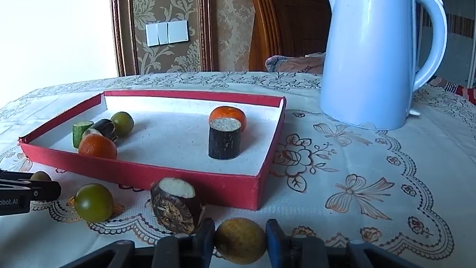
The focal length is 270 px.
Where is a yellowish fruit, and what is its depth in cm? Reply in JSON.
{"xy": [240, 244], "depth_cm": 12.2}
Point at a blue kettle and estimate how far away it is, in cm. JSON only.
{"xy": [372, 52], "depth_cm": 30.2}
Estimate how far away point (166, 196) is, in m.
0.171
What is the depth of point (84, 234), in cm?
18.0
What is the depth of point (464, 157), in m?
0.265
